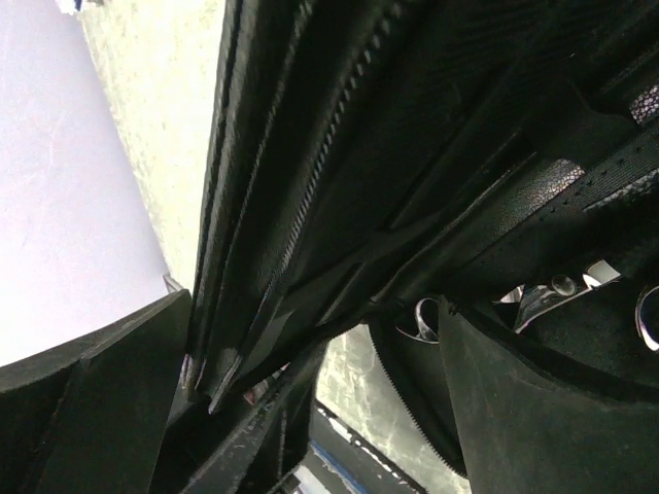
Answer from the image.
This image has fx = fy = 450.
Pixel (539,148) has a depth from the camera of 0.12 metres.
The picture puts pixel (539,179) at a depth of 0.13 metres.
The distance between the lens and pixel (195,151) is 0.41 metres.
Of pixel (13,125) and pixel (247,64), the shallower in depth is pixel (247,64).
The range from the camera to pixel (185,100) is 0.38 metres.
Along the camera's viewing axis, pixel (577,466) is 0.06 metres out.
